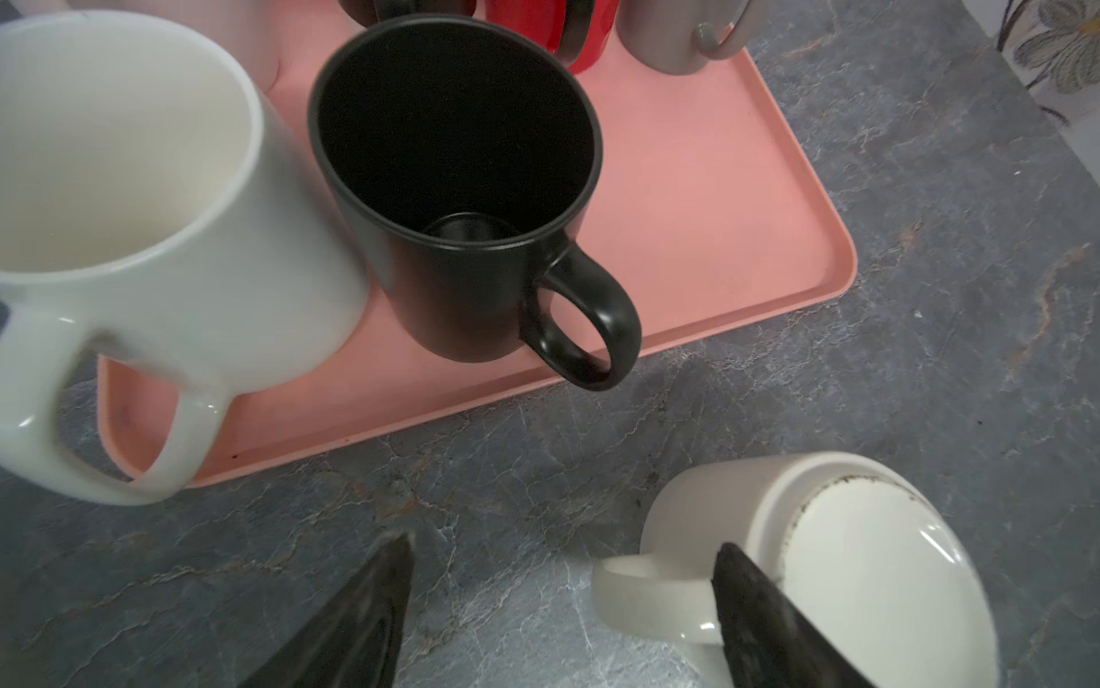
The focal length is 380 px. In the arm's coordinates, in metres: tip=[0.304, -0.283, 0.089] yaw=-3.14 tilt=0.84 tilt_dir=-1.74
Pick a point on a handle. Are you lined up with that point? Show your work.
Handle: pixel (574, 278)
Spot straight below the gripper: (522, 531)
Offset right in the image ≈ 0.005 m
Offset up in the image ≈ 0.074 m
Image right, in the arm's axes = (cos(yaw), sin(yaw)) = (cos(-3.14), sin(-3.14)) = (-1.000, -0.002)
Image up, in the arm's axes = (-sin(yaw), cos(yaw)) = (0.002, -1.000)
Move = offset right × image right + offset up × image up = 0.005 × (-1.000, -0.002) + 0.074 × (0.002, -1.000) = (-0.005, -0.074) m
Goal = tip + move = (0.304, -0.283) + (-0.005, -0.074) = (0.299, -0.357) m
Length of the move = √((-0.005)² + (-0.074)²) = 0.074 m
Lined up (within 0.02 m)? 0.074 ≥ 0.02, so no
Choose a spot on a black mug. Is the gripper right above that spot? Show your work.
Black mug: pixel (456, 139)
Spot straight below the gripper: (522, 531)
Offset right in the image ≈ -0.039 m
Offset up in the image ≈ 0.141 m
Image right, in the arm's axes = (cos(yaw), sin(yaw)) = (cos(-3.14), sin(-3.14)) = (-1.000, -0.002)
Image up, in the arm's axes = (-sin(yaw), cos(yaw)) = (0.002, -1.000)
Move = offset right × image right + offset up × image up = -0.039 × (-1.000, -0.002) + 0.141 × (0.002, -1.000) = (0.039, -0.141) m
Goal = tip + move = (0.304, -0.283) + (0.039, -0.141) = (0.343, -0.424) m
Length of the move = √(0.039² + (-0.141)²) = 0.146 m
Lined up (within 0.02 m)? 0.146 ≥ 0.02, so no
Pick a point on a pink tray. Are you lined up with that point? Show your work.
Pink tray: pixel (716, 230)
Spot straight below the gripper: (522, 531)
Offset right in the image ≈ 0.114 m
Offset up in the image ≈ 0.158 m
Image right, in the arm's axes = (cos(yaw), sin(yaw)) = (cos(-3.14), sin(-3.14)) = (-1.000, -0.002)
Image up, in the arm's axes = (-sin(yaw), cos(yaw)) = (0.002, -1.000)
Move = offset right × image right + offset up × image up = 0.114 × (-1.000, -0.002) + 0.158 × (0.002, -1.000) = (-0.114, -0.158) m
Goal = tip + move = (0.304, -0.283) + (-0.114, -0.158) = (0.190, -0.441) m
Length of the move = √((-0.114)² + (-0.158)²) = 0.195 m
Lined up (within 0.02 m)? 0.195 ≥ 0.02, so no
